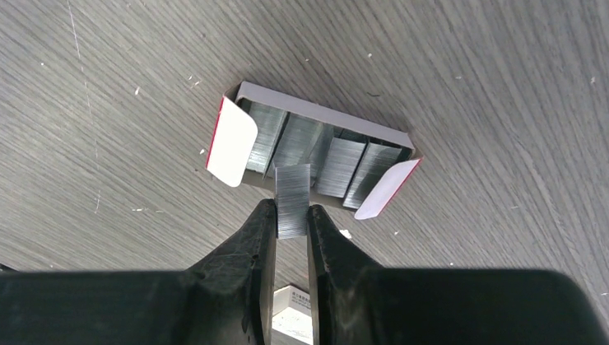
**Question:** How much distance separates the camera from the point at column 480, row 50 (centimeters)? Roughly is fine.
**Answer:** Roughly 12 cm.

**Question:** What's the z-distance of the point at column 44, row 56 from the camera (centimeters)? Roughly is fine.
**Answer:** Roughly 12 cm.

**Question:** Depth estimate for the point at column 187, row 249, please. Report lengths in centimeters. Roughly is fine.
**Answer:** Roughly 20 cm.

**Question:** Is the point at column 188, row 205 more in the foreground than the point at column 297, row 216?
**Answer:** No.

